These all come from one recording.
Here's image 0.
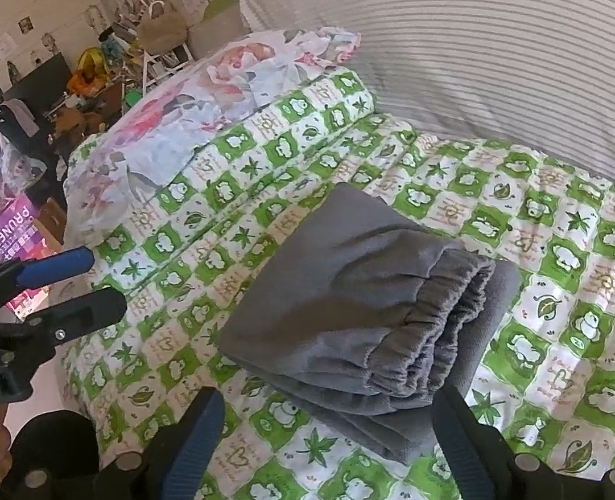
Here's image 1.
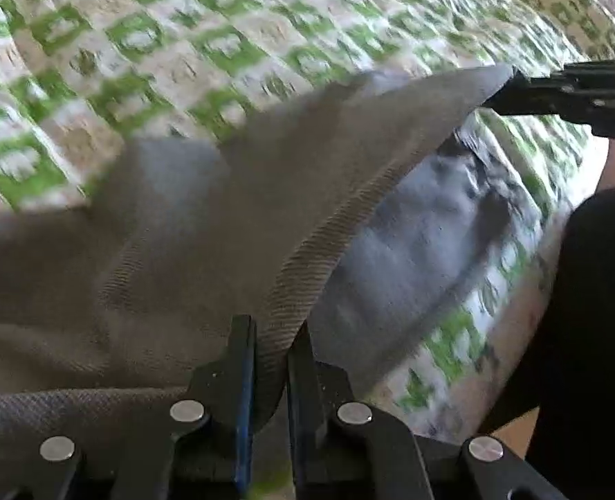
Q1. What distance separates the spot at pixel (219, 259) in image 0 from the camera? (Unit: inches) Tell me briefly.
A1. The camera is 15.0 inches from the spot at pixel (219, 259) in image 0.

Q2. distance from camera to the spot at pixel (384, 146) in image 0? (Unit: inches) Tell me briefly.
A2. Maybe 16.0 inches.

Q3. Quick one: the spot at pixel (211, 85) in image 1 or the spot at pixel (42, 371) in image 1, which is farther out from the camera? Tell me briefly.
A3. the spot at pixel (211, 85) in image 1

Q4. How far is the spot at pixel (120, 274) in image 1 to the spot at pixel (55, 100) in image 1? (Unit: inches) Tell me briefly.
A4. approx 5.7 inches

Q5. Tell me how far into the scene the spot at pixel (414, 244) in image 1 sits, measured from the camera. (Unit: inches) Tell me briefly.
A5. 9.1 inches from the camera.

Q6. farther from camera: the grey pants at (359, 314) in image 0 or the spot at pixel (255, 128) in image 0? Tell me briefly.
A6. My answer is the spot at pixel (255, 128) in image 0.

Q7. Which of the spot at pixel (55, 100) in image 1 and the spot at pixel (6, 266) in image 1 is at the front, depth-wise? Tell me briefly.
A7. Pretty sure it's the spot at pixel (6, 266) in image 1.

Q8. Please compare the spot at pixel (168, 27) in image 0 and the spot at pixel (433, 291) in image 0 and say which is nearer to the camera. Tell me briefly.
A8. Closer: the spot at pixel (433, 291) in image 0

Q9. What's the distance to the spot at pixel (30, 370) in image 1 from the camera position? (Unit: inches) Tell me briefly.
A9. Maybe 5.2 inches.

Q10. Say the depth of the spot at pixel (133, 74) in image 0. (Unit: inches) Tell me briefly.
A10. I'd say 59.1 inches.

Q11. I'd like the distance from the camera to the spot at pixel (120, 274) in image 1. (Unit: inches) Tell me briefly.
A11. Around 5.9 inches.

